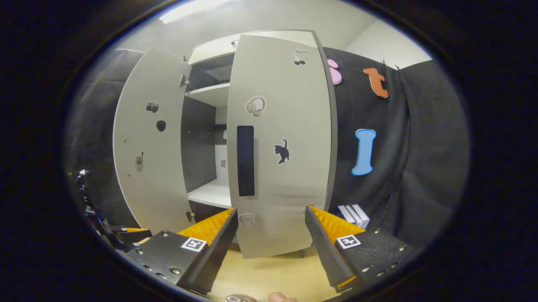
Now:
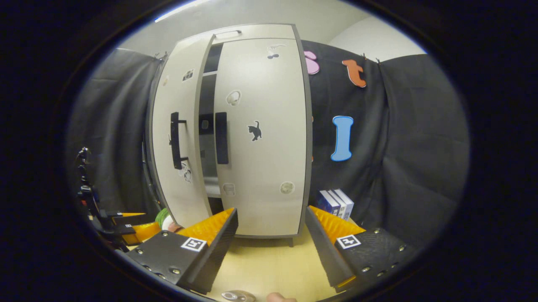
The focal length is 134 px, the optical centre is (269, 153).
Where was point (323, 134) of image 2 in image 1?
[345, 149]
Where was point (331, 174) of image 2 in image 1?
[351, 189]
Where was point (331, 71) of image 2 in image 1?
[353, 81]
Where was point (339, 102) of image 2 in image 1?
[362, 115]
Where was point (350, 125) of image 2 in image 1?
[372, 139]
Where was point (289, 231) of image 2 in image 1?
[304, 244]
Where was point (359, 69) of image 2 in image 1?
[381, 78]
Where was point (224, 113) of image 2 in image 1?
[250, 127]
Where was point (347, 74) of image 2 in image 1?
[370, 84]
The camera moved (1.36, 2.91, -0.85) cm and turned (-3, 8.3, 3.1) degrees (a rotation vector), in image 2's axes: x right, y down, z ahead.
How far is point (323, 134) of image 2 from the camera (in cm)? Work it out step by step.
Same point in image 1: (345, 149)
Lens distortion: too large to triangulate
Depth ≈ 72.0 cm
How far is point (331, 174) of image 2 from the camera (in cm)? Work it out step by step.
Same point in image 1: (351, 189)
Lens distortion: too large to triangulate
Depth ≈ 76.0 cm
